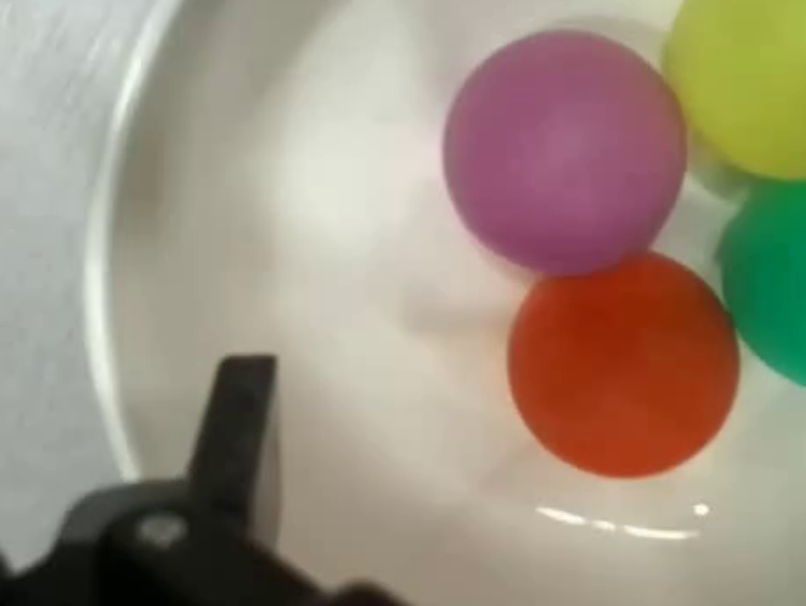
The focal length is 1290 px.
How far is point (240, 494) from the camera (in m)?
0.126
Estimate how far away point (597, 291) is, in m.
0.233
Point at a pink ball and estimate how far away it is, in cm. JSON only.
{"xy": [565, 129], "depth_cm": 20.8}
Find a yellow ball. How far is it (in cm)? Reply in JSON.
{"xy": [799, 50], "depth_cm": 20.0}
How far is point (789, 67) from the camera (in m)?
0.201
